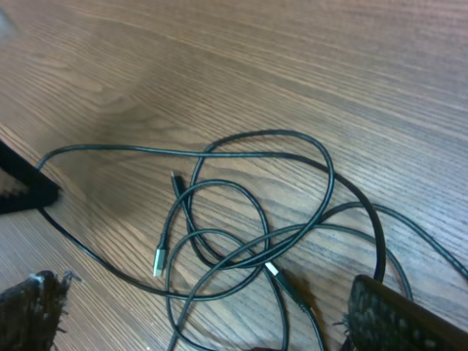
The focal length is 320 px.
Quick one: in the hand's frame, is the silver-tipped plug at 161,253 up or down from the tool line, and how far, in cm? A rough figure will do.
down by 13
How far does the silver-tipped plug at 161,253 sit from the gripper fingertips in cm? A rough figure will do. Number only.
23
